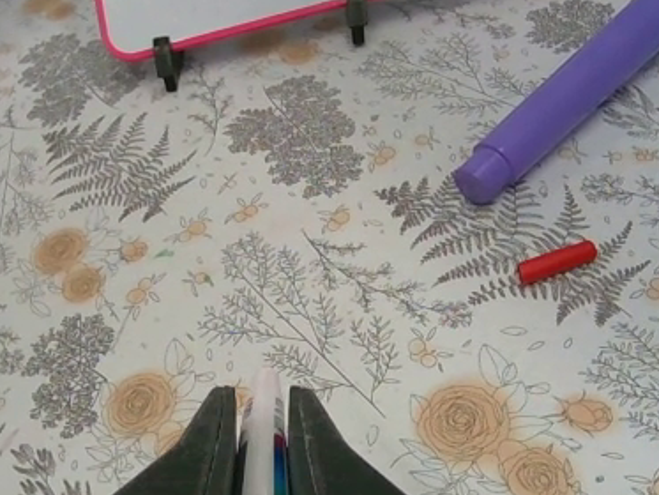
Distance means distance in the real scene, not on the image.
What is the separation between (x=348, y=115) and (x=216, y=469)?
413mm

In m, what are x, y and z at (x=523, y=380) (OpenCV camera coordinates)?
(0.093, 0.065, 0.339)

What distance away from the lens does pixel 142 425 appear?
0.358 m

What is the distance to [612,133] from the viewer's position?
43.5 cm

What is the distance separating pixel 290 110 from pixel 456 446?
27.9cm

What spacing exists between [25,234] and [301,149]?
0.202 meters

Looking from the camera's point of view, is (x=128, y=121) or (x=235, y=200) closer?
(x=235, y=200)

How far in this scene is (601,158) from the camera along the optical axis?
0.424 meters

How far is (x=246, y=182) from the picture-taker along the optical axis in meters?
0.466

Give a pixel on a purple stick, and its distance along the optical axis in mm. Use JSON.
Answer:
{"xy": [599, 59], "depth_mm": 429}

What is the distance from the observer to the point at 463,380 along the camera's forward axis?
344 mm

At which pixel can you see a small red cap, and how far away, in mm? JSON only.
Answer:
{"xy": [557, 262], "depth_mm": 370}

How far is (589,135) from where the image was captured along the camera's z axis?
0.437 meters

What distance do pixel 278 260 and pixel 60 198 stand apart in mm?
185

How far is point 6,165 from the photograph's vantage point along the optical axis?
532mm

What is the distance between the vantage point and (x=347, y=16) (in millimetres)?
532

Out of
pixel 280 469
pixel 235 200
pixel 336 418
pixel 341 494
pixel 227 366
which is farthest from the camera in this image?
pixel 235 200

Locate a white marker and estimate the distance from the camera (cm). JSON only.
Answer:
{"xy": [265, 446], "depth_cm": 12.2}

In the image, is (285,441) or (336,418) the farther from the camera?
(336,418)

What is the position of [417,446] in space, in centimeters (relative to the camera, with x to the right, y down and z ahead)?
(4.2, 9.4, 32.6)
